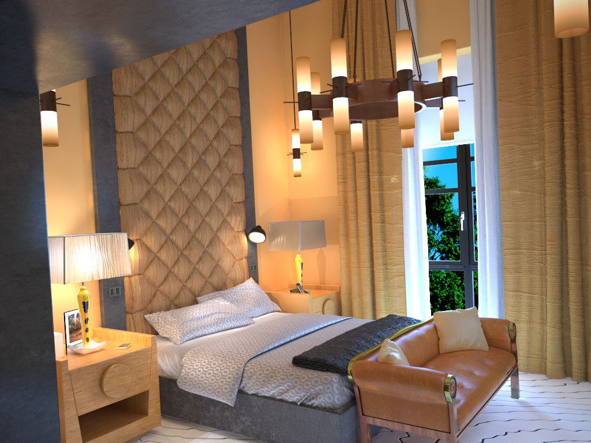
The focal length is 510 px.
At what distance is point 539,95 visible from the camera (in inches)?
172

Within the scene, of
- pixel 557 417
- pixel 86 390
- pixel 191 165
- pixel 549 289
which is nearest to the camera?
pixel 86 390

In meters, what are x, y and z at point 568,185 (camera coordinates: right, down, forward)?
(2.24, -0.38, 4.20)

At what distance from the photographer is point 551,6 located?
421 centimetres

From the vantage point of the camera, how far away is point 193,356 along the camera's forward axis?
12.0ft

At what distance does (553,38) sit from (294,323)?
10.4 ft

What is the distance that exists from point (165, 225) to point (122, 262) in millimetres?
988

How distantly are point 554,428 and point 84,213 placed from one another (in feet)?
12.0

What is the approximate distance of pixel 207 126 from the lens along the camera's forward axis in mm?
4885

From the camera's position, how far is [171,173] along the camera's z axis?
4.52 m

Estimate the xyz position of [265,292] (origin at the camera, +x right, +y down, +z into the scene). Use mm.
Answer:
(-325, 649, 5491)

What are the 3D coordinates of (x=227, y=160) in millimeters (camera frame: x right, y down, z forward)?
(-679, -723, 5120)

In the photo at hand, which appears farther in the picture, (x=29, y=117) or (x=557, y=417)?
(x=557, y=417)

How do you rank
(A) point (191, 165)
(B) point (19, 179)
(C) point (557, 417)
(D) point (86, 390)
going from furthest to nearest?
(A) point (191, 165)
(C) point (557, 417)
(D) point (86, 390)
(B) point (19, 179)

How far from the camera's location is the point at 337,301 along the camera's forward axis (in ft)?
18.5

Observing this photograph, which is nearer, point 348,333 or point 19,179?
point 19,179

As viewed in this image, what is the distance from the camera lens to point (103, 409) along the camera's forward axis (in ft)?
12.1

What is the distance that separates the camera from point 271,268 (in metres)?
5.80

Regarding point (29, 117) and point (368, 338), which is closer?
point (29, 117)

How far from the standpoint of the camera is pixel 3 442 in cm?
222

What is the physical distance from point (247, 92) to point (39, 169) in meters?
3.37

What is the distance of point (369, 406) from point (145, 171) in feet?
8.58

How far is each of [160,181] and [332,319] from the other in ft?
6.26
